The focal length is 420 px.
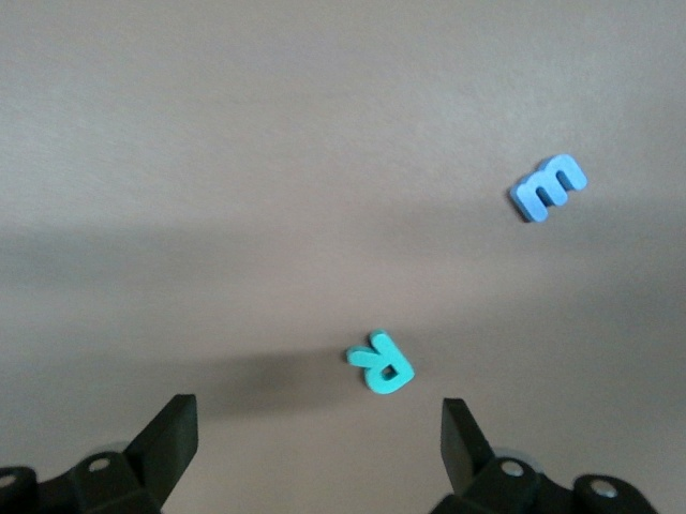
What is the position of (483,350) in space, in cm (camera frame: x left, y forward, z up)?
(-8.2, 24.7, -5.3)

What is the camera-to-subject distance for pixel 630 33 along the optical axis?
0.734 ft

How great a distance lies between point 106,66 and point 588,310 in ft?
0.972

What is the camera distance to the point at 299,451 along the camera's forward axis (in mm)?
248

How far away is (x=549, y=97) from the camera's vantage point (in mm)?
226

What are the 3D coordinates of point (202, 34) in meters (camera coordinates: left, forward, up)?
(0.071, 0.204, 0.112)

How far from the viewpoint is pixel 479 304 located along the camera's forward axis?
242 millimetres

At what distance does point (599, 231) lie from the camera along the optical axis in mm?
241

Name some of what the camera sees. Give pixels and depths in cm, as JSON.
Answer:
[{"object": "teal letter", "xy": [383, 363], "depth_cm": 23.5}]

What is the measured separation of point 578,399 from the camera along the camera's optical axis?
25.9cm

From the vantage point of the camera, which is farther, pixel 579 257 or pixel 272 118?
pixel 579 257

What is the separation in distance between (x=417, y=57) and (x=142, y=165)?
153 mm

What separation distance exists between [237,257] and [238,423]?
0.098 meters

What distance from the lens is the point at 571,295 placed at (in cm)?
24.7

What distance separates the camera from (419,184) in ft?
0.745

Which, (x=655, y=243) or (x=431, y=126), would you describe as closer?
(x=431, y=126)

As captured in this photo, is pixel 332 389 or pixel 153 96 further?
pixel 332 389

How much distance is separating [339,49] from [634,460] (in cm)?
31.3
